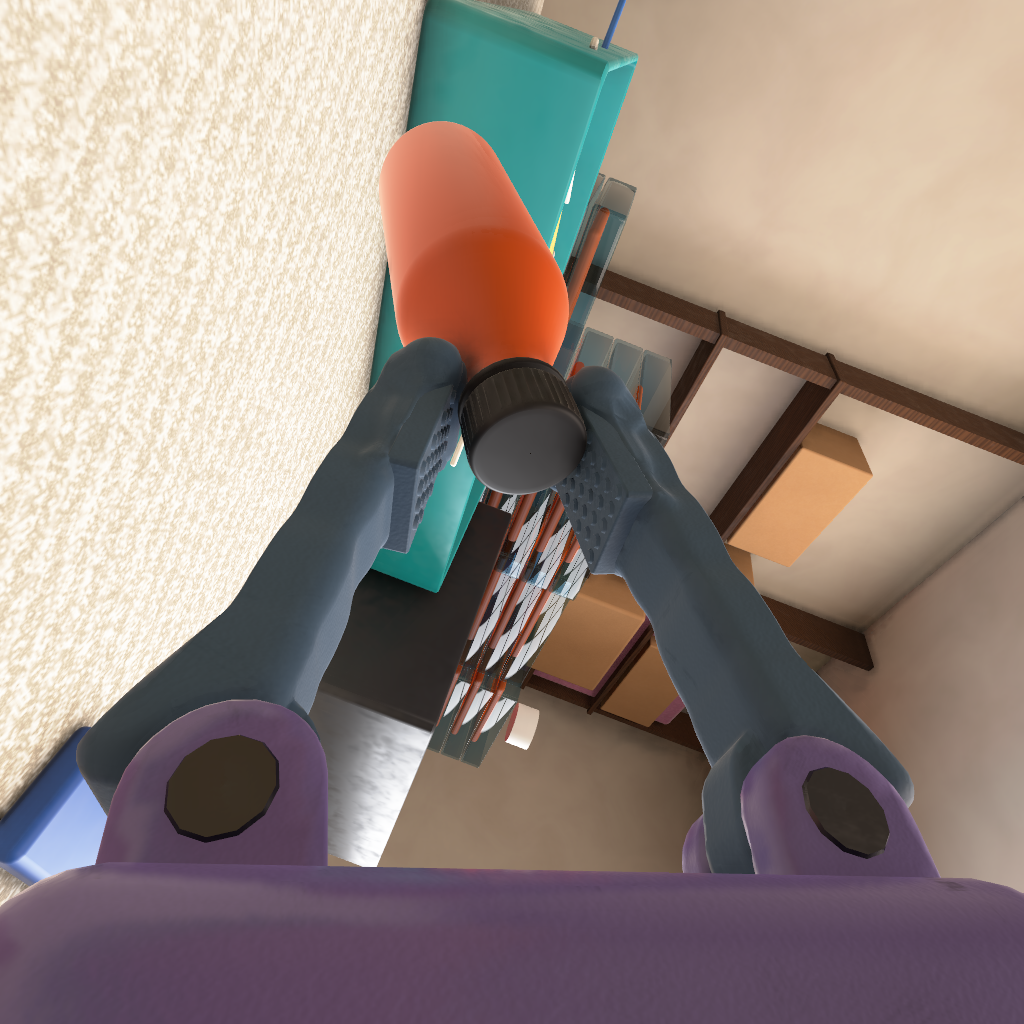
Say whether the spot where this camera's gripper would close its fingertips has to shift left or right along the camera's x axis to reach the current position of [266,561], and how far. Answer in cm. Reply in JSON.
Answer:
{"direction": "left", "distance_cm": 3.0}

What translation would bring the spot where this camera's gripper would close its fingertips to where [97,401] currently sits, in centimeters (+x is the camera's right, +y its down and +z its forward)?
(-23.3, -3.9, 19.6)

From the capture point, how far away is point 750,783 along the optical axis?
0.07m

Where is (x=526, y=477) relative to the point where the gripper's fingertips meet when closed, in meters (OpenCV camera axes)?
(0.004, 0.016, -0.016)

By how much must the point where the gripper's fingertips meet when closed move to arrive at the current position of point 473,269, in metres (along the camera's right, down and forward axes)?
(-0.007, -0.030, -0.006)

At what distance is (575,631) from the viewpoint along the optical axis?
3.00 metres

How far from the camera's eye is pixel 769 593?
3.04m

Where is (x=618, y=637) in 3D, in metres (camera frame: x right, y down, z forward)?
(0.540, 0.637, 2.957)

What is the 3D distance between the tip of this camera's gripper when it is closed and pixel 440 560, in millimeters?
868

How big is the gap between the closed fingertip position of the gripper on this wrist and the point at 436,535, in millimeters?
830

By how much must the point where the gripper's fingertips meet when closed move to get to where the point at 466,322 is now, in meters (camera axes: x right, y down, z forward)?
(-0.008, -0.018, -0.008)

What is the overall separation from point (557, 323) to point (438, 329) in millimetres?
28

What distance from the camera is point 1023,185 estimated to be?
181.3 cm

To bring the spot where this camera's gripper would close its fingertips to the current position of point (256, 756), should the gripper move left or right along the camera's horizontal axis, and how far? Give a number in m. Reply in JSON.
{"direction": "left", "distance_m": 0.023}

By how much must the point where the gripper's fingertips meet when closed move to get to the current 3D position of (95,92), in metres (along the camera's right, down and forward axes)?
(-0.184, -0.164, 0.126)

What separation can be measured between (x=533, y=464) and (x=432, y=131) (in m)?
0.13

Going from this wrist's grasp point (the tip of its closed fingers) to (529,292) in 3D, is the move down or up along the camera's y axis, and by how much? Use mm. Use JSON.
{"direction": "up", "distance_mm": 25}

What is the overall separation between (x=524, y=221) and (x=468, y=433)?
0.218 ft

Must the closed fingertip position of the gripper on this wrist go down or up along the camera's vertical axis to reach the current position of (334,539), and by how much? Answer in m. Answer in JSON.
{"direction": "down", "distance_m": 0.027}

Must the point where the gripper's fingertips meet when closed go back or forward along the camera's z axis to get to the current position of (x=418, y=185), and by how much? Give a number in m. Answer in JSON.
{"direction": "forward", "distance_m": 0.023}
